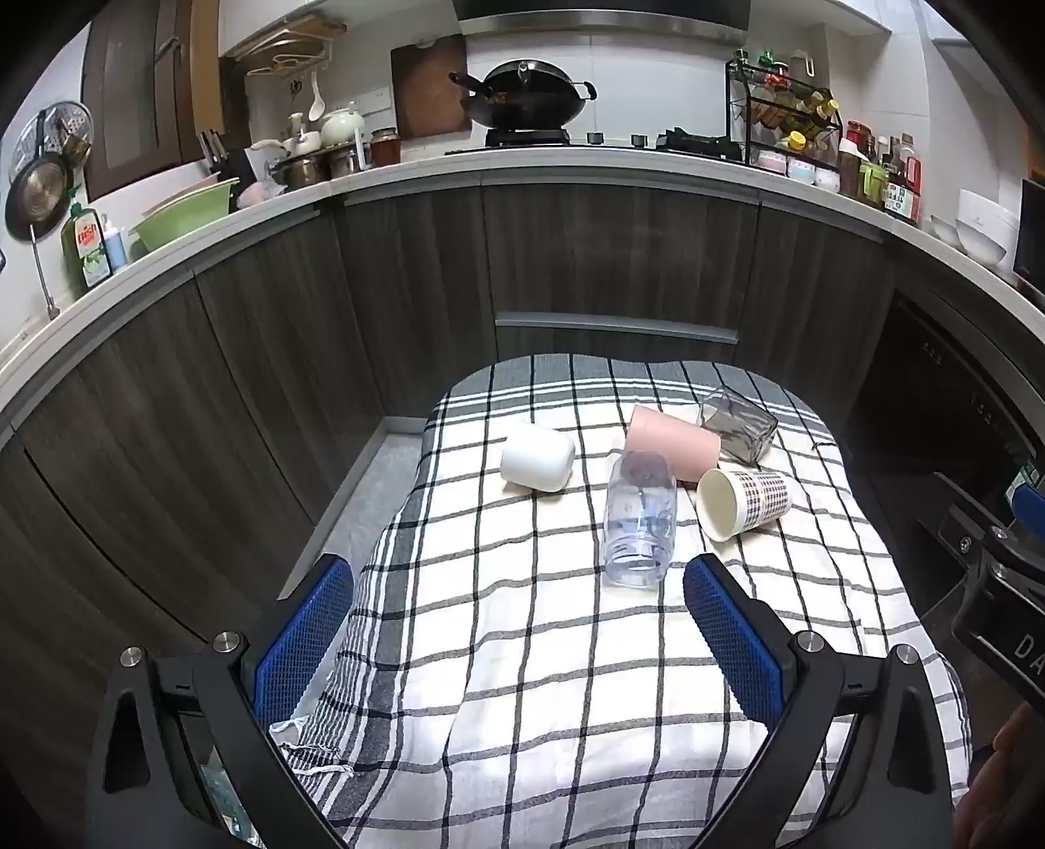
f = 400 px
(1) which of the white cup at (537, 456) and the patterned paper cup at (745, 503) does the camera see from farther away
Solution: white cup
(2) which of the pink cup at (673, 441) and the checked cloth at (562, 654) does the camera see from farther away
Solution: pink cup
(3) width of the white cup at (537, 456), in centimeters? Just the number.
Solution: 7.5
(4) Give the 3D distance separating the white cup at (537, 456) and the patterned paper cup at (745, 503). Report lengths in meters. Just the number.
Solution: 0.213
